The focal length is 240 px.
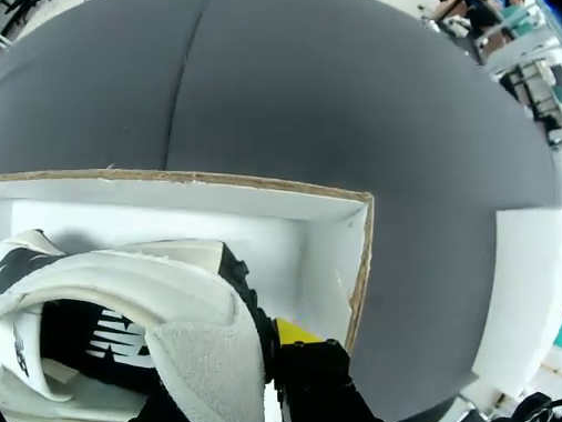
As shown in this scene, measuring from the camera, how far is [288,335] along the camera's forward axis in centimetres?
9.9

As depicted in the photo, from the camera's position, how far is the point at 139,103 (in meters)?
0.186

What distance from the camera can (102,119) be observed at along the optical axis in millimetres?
178

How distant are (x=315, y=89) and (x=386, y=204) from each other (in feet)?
0.450

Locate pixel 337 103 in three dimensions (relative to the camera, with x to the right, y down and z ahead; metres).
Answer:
(0.060, -0.111, 0.219)

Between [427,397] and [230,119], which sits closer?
[230,119]

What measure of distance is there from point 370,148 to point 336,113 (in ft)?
0.161

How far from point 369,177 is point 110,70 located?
0.311 meters

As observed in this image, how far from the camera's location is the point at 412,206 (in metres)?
0.231

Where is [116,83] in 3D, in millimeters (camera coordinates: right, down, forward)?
(-173, -145, 181)

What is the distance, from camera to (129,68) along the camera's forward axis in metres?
0.184

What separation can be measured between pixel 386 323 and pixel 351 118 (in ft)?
0.731

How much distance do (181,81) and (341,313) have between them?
241mm

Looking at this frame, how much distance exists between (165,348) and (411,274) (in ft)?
0.831

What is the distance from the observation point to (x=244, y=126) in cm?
20.3

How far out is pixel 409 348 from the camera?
22.8 centimetres

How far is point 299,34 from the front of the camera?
218 millimetres

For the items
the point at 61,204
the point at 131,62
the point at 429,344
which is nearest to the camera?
the point at 61,204

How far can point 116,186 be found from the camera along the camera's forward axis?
102 mm

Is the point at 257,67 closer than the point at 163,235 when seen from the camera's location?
No

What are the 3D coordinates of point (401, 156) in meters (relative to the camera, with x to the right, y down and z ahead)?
(0.134, -0.062, 0.230)

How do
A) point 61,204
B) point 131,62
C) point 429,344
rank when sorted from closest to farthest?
point 61,204 < point 131,62 < point 429,344

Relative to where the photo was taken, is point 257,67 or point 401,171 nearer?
point 257,67
